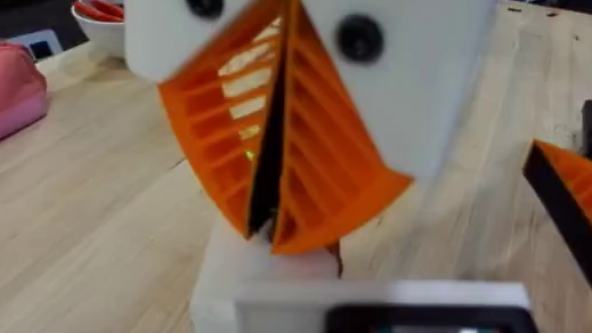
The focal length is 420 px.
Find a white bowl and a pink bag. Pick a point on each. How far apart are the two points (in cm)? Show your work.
White bowl: pixel (100, 19), depth ≈ 57.0 cm
Pink bag: pixel (2, 89), depth ≈ 43.5 cm
Offset in the image plane ≈ 11.3 cm
Depth offset = 57.0 - 43.5 = 13.5 cm
Total distance = sqrt(offset in the image plane^2 + depth offset^2) = sqrt(11.3^2 + 13.5^2) = 17.6 cm
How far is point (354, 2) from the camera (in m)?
0.096
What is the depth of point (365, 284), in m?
0.086
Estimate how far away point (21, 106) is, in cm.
45.0
